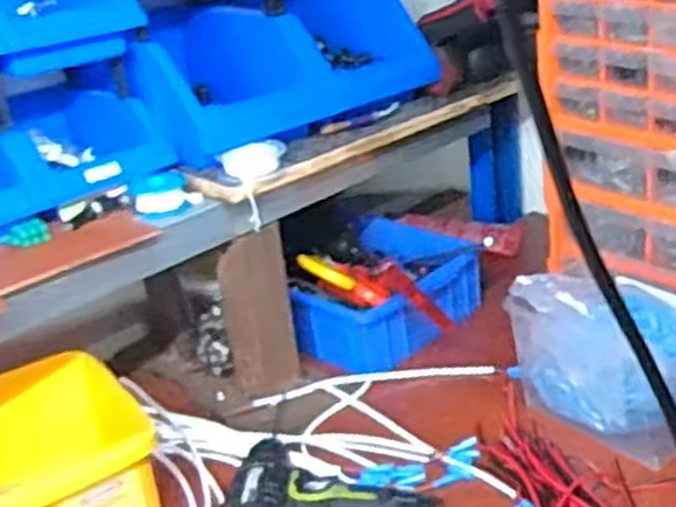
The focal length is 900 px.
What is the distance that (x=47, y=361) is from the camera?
849 millimetres

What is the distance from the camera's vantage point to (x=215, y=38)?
3.297ft

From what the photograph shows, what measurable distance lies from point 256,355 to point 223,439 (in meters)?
0.09

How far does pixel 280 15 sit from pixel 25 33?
24.2 centimetres

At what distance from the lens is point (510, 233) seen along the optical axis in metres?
1.20

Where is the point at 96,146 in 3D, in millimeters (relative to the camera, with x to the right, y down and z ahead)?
(-233, -104, 957)

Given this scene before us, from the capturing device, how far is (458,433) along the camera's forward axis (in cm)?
84.0

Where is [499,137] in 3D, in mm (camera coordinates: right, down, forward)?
(219, -157, 1206)

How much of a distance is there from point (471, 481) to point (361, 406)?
16.5 cm

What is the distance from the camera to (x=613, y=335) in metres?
0.73

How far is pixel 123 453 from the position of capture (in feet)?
2.46

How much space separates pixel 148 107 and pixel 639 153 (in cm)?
46.4

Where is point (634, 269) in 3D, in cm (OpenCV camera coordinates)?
(30.5, 1.6, 89.0)

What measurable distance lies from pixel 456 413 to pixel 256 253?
0.807 feet

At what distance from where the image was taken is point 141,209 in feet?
2.71

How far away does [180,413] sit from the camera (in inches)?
37.10

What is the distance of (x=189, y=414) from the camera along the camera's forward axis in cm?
92.4
